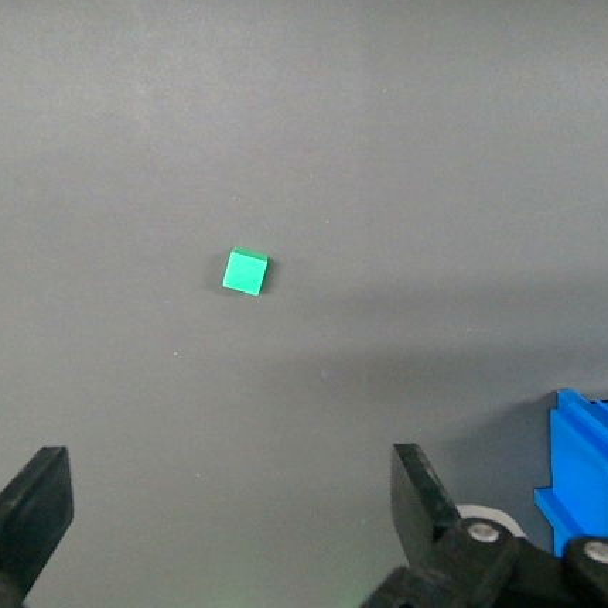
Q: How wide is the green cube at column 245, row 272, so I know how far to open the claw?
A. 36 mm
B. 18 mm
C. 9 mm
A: A.
